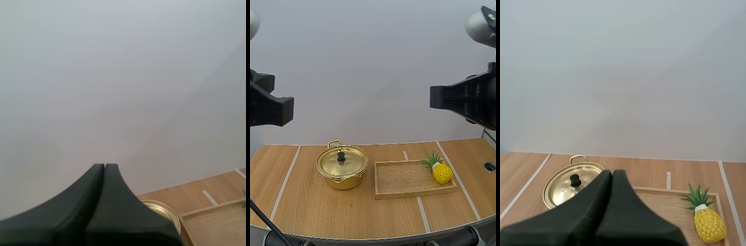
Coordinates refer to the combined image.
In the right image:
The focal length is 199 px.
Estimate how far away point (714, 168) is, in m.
0.62
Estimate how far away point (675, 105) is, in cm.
56.9
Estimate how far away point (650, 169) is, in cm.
64.4
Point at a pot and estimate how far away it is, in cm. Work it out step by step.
Position in the image: (573, 187)
Endpoints: (545, 203), (589, 161)
Span in pixels = sqrt((589 - 545)^2 + (203 - 161)^2) = 61 px
Actual span ≈ 15.9 cm
Distance from the camera = focal length * actual span / span in pixels = 199 * 15.9 / 61 = 51.9 cm
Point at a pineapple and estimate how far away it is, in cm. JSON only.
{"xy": [708, 223], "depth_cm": 40.8}
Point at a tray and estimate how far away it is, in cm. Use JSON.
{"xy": [670, 203], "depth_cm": 52.1}
